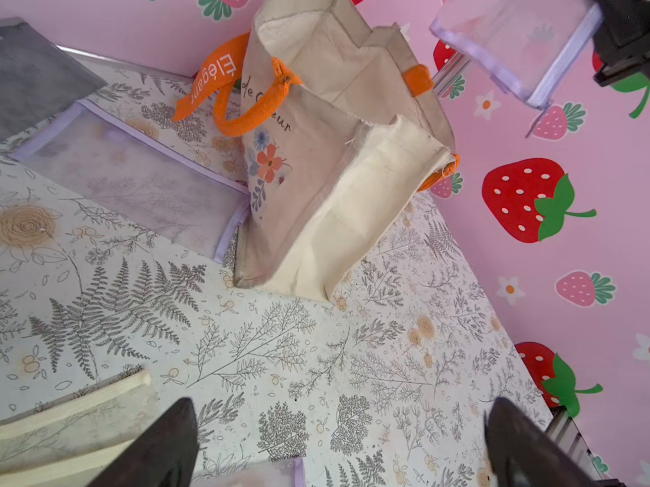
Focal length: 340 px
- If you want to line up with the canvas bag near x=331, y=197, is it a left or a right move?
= left
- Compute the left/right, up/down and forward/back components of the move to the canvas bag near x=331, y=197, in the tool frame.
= Left 16 mm, down 47 mm, forward 244 mm
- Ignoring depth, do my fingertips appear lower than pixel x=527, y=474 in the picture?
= No
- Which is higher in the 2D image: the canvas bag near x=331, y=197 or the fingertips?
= The canvas bag near x=331, y=197
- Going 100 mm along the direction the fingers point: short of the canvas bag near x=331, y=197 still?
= Yes
